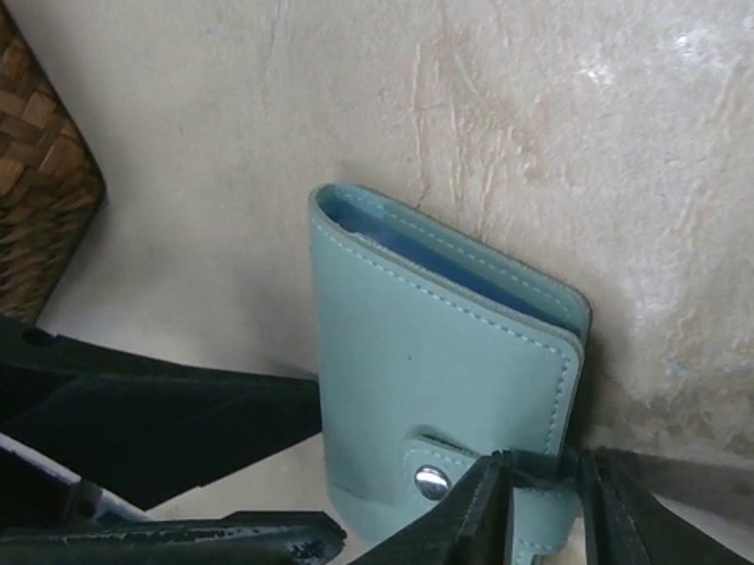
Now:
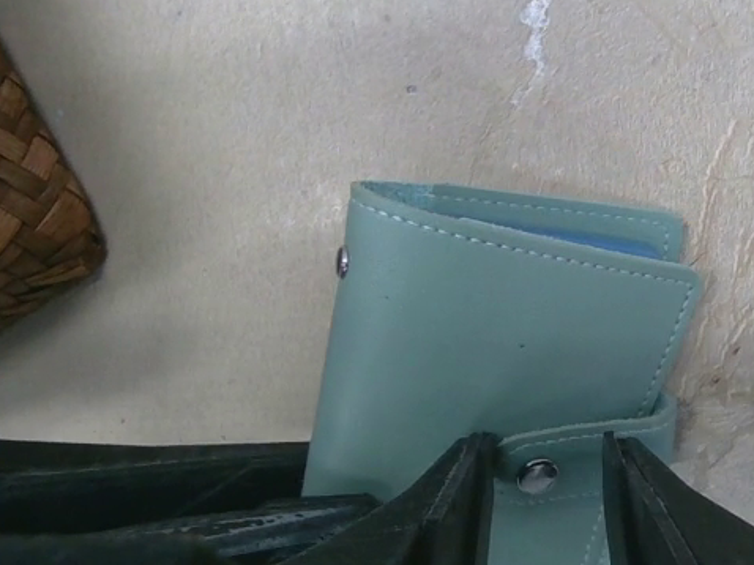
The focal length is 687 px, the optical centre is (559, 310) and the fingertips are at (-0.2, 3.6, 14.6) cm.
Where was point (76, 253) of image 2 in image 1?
[77, 185]
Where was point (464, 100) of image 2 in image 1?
[241, 40]
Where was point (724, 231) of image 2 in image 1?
[437, 164]
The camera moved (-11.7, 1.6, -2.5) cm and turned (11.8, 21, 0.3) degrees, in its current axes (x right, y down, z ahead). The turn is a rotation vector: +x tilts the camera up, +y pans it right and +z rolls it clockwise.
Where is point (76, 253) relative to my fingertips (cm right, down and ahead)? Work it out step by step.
Same point in image 1: (77, 185)
Lens distortion: small
Without the rotation = (77, 185) rotated by (-11.8, -21, -0.3) degrees = (-441, 310)
Disparity in x = -441 − 76 = -517 px
Pixels from centre = -441 − 559 = -1000 px
Depth = (focal length × move right − pixels from centre × move ahead) ÷ disparity = (687 × (-11.7) − (-1000) × (-2.5)) ÷ (-517) = (-8037.9 − 2500) ÷ (-517) = -10537.9 ÷ (-517) = 20.4 cm
Right of the camera ≈ -14.6 cm
Down from the camera ≈ -1.7 cm
From the fingertips = (right, down, depth) − fingertips = (-14.6, -1.7, 20.4) − (-0.2, 3.6, 14.6) = (-14.4, -5.3, 5.8) cm
Between the fingers? no
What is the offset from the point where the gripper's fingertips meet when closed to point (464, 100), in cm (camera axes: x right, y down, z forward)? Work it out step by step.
Same point in image 1: (241, 40)
Lens distortion: small
Without the rotation = (241, 40) rotated by (-11.8, -21, -0.3) degrees = (-110, 145)
Disparity in x = -110 − 464 = -574 px
Pixels from centre = -110 − 559 = -669 px
Depth = (focal length × move right − pixels from centre × move ahead) ÷ disparity = (687 × (-11.7) − (-669) × (-2.5)) ÷ (-574) = (-8037.9 − 1672.5) ÷ (-574) = -9710.4 ÷ (-574) = 16.9 cm
Right of the camera = (x − centre x) × depth ÷ focal length = (464 − 559) × 16.9 ÷ 687 = -2.3 cm
Down from the camera = (y − centre y) × depth ÷ focal length = (100 − 310) × 16.9 ÷ 687 = -5.2 cm
From the fingertips = (right, down, depth) − fingertips = (-2.3, -5.2, 16.9) − (-0.2, 3.6, 14.6) = (-2.1, -8.8, 2.3) cm
Between the fingers? no
